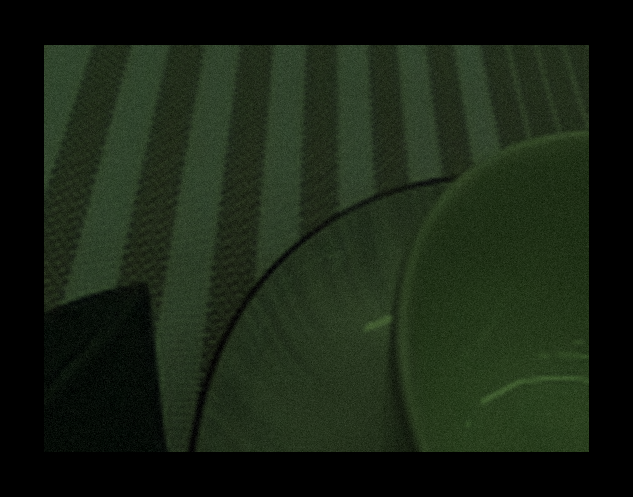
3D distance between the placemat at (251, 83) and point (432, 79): 6.6 centimetres
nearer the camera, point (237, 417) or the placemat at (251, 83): point (237, 417)
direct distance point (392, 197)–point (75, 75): 11.4 centimetres
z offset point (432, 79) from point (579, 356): 9.7 centimetres
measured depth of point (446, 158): 25.6 centimetres
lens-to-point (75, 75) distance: 25.1 centimetres
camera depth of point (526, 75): 29.5 centimetres
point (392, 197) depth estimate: 19.6 centimetres
